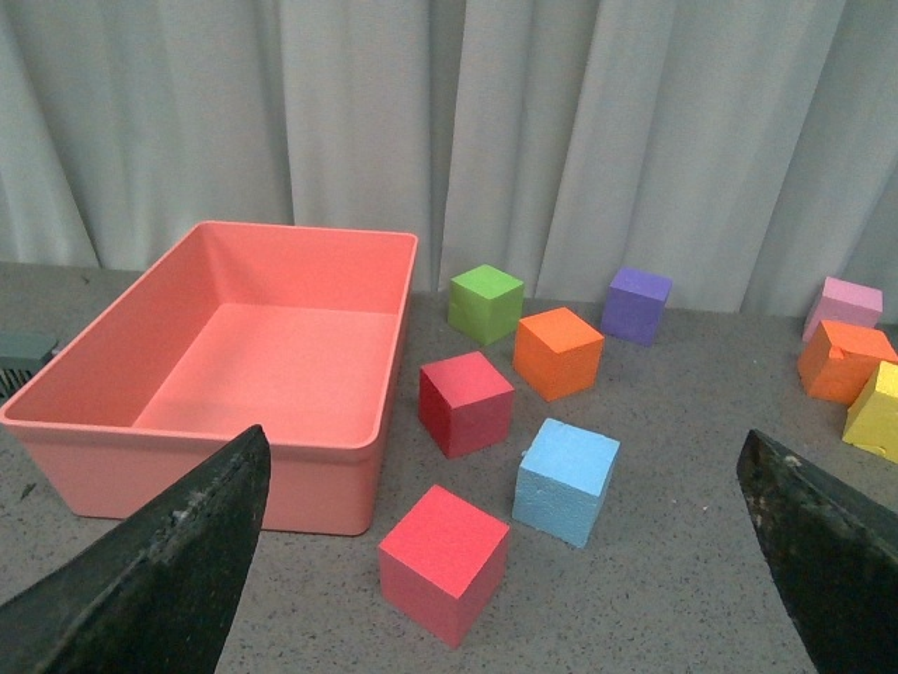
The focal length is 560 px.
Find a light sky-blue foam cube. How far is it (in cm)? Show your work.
Position in the image: (568, 459)
Edges: (543, 530), (583, 429)
Apparent size = sqrt((583 - 543)**2 + (530 - 429)**2) = 109 px
True size ~ 8.1 cm
Depth = focal length * true size / apparent size = 560 * 8.1 / 109 = 41.6 cm
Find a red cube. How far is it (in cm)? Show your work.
Position in the image: (466, 399)
Edges: (451, 358), (481, 448)
Apparent size = sqrt((481 - 451)**2 + (448 - 358)**2) = 95 px
True size ~ 8.3 cm
Depth = focal length * true size / apparent size = 560 * 8.3 / 95 = 48.9 cm
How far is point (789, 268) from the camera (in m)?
0.69
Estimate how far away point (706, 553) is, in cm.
41.3
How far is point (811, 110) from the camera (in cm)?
60.6
